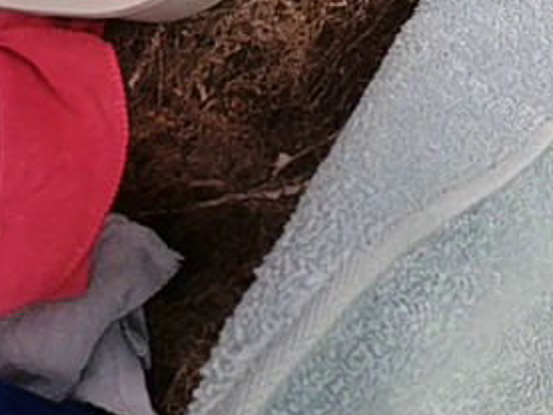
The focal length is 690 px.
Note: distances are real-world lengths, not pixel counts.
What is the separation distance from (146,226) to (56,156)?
0.061 m

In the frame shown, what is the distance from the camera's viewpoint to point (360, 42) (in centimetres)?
31.7

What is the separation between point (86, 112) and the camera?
1.010 feet

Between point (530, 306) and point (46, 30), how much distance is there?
247mm

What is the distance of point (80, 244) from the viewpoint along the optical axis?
0.283 metres

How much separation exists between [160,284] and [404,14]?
171mm

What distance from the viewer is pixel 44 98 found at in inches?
12.13

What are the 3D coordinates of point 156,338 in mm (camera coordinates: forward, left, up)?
(329, 58, -64)

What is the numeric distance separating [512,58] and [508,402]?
0.416 feet

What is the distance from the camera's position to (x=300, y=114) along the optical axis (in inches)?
12.65

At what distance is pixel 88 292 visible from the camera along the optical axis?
0.295 m

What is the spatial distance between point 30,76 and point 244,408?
0.247 m

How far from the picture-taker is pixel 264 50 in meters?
0.330

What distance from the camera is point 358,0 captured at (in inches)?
12.57

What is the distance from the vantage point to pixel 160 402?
32.4 cm

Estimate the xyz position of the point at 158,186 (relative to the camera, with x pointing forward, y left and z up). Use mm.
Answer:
(338, 59, 10)

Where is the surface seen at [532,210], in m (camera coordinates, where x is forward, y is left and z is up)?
(0.249, -0.097, -0.001)
